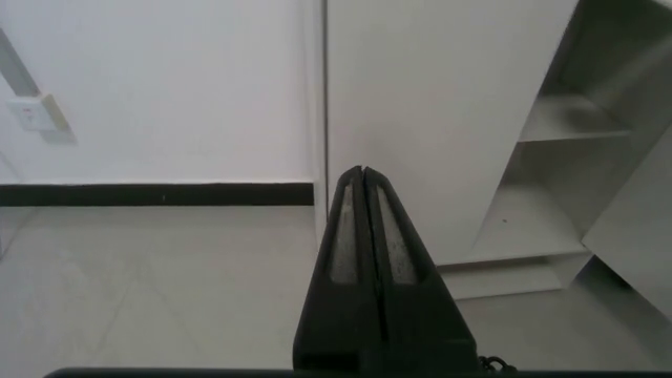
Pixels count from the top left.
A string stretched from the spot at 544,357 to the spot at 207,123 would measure 64.0 cm.
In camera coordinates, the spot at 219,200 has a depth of 67.9 cm.
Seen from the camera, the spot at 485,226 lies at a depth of 53.4 cm.
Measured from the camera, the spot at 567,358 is 49.6 cm away.
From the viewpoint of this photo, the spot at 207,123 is 58.4 cm away.
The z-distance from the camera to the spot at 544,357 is 49.7 cm.
